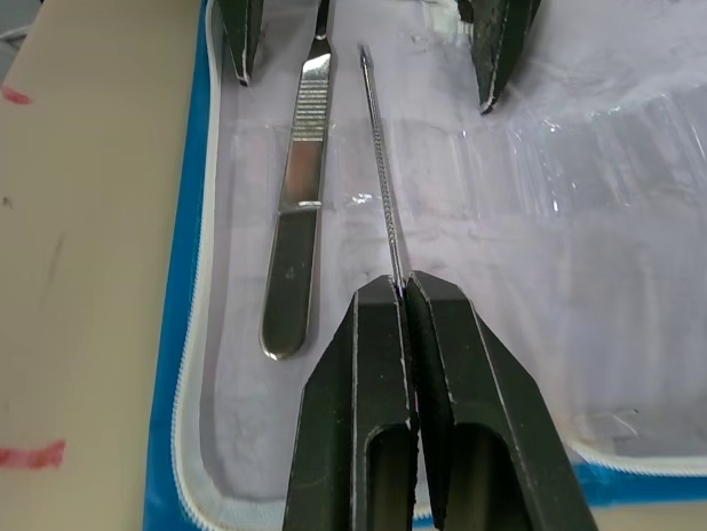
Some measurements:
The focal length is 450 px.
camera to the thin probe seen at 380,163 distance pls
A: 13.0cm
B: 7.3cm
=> A
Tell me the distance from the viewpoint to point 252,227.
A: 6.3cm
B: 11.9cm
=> B
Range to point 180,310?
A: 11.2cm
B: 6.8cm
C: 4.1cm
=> A
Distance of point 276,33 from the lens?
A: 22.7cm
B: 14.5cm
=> B
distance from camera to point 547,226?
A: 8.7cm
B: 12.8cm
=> B
